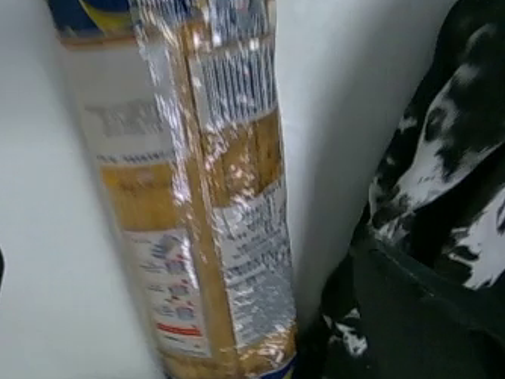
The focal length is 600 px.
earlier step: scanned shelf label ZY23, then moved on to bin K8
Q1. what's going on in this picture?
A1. a long package in shiny clear wrap with yellow-brown, white and blue printing lies on a pale surface, with something black and white patterned on the right.

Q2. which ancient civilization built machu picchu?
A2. the inca

Q3. What's the approach-axis offset to the point located at (194,192) from the fingertips? [centimetres]
A3. 6.6 centimeters

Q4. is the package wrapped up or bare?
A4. wrapped in shiny clear plastic

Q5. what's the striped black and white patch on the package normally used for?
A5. it's a barcode, scanned to identify the product, like at a checkout.

Q6. How much left-right adjustment before the fingers are lined up with the point located at (194,192)? [centimetres]
A6. 0.4 centimeters right

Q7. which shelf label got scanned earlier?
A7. ZY23

